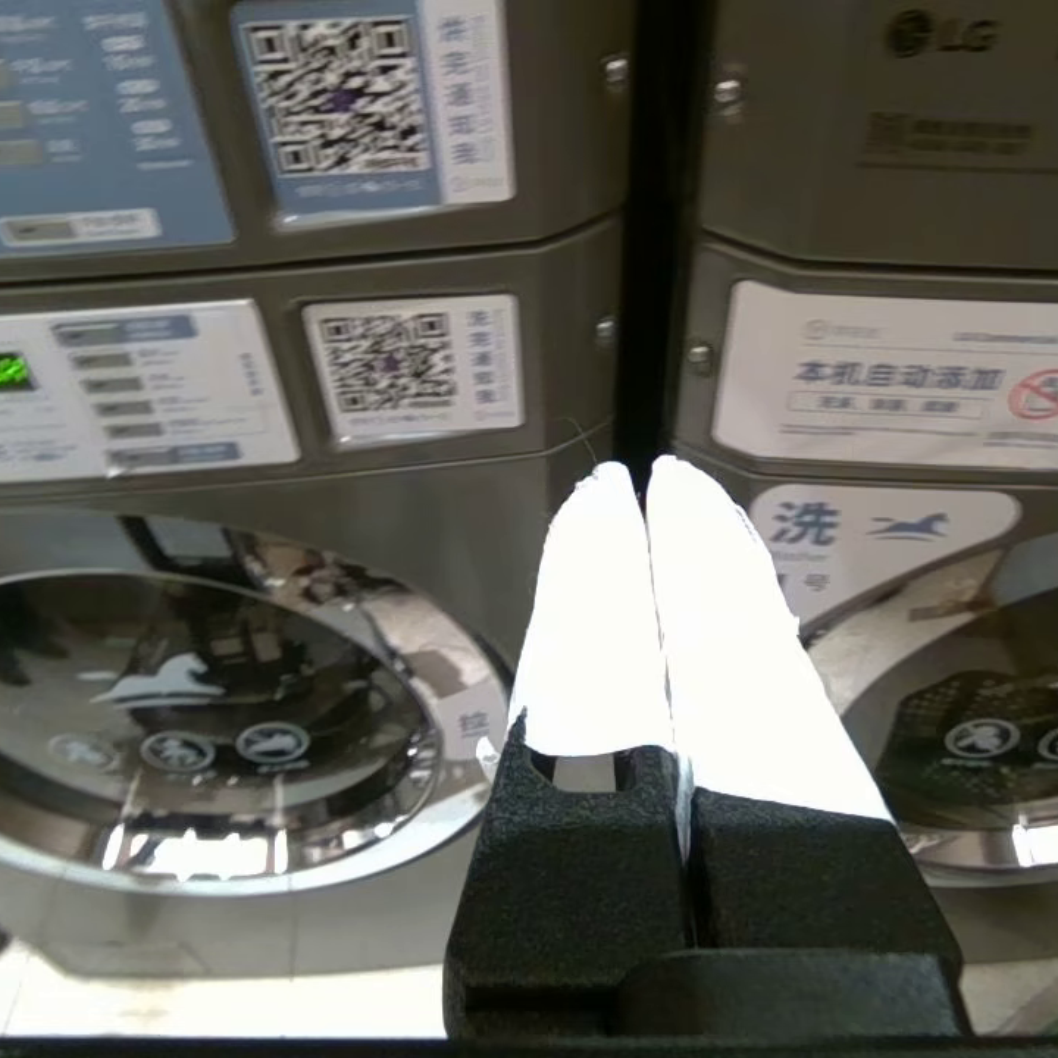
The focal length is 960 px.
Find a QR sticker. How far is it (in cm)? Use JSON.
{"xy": [419, 357], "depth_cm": 47.6}
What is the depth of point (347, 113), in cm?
38.0
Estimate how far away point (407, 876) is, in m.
0.934
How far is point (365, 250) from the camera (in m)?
0.424
